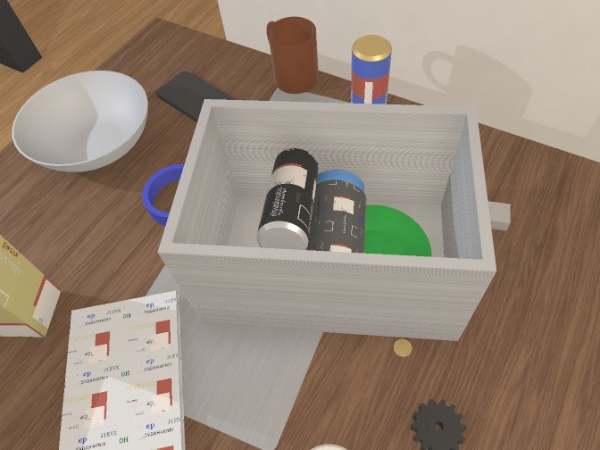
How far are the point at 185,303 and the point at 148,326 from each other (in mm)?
51

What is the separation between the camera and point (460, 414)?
49.9 cm

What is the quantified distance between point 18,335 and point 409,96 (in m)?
0.817

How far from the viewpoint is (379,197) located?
660 mm

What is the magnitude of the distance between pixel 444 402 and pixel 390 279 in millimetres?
161

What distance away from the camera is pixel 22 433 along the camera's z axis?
0.541 m

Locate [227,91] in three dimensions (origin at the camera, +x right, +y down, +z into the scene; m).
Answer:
(-0.120, -0.221, 0.819)

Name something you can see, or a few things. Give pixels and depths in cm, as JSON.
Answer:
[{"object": "bowl", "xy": [81, 121], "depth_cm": 79.3}, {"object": "can", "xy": [289, 201], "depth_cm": 50.7}, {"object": "gear", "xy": [443, 420], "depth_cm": 49.7}, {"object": "block", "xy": [499, 215], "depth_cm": 62.6}]

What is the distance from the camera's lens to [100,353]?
1.862ft

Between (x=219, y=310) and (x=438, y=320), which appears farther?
(x=219, y=310)

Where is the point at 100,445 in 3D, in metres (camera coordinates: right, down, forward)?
(-0.204, 0.226, 0.513)

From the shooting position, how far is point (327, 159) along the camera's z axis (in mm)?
606

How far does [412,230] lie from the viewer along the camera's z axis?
2.043ft

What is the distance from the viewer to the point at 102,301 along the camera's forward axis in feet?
2.039

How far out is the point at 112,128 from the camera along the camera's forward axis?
0.784 meters

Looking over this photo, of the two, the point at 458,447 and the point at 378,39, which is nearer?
the point at 458,447

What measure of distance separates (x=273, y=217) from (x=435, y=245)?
0.794ft

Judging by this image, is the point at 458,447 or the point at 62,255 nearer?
the point at 458,447
